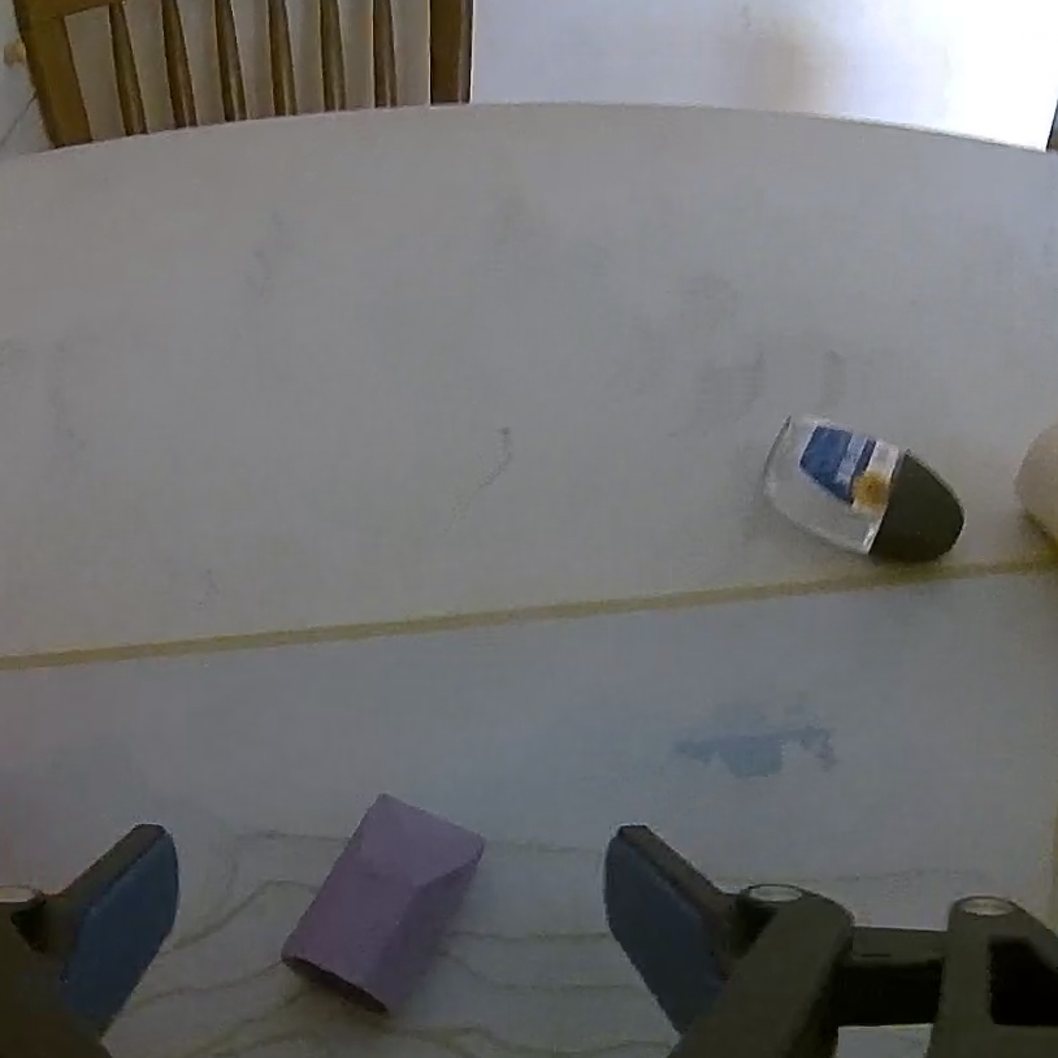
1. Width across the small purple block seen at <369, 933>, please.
~2 cm
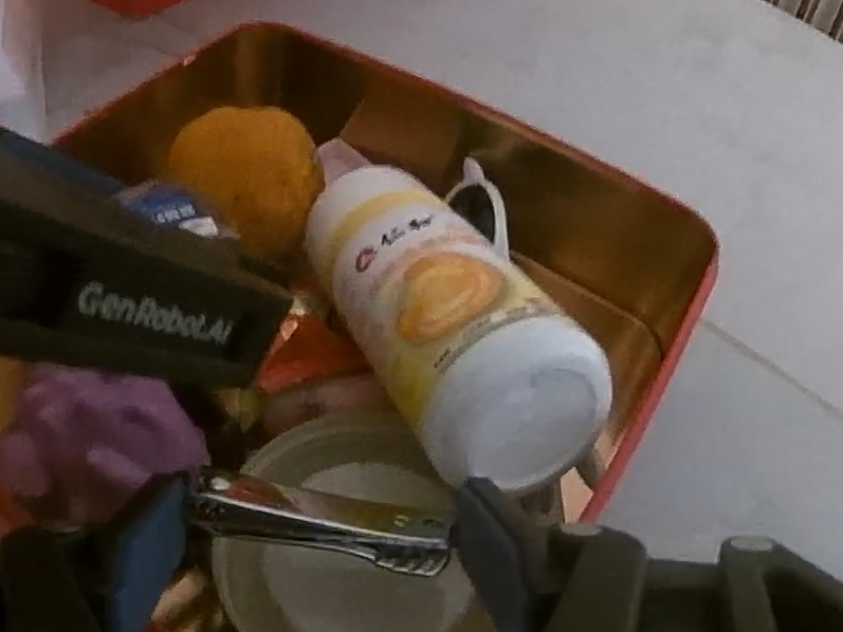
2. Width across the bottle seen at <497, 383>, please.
~4 cm
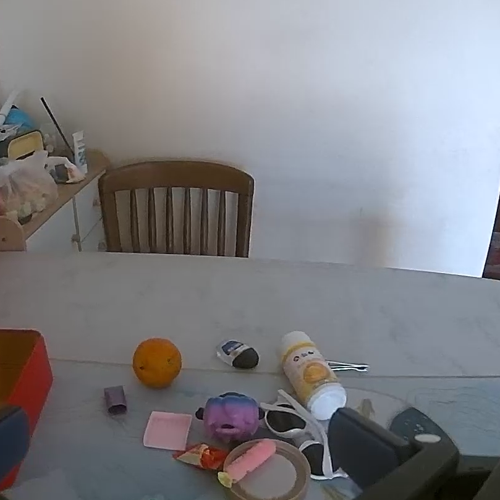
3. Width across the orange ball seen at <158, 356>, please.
~5 cm
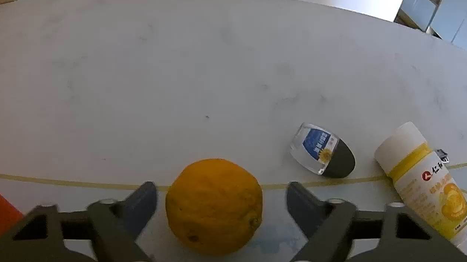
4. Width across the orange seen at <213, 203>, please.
~5 cm
